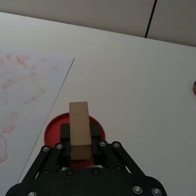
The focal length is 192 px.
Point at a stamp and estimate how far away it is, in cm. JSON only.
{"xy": [80, 128], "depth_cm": 16.0}
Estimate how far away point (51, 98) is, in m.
0.256
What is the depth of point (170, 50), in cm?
38.9
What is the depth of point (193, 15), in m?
0.412
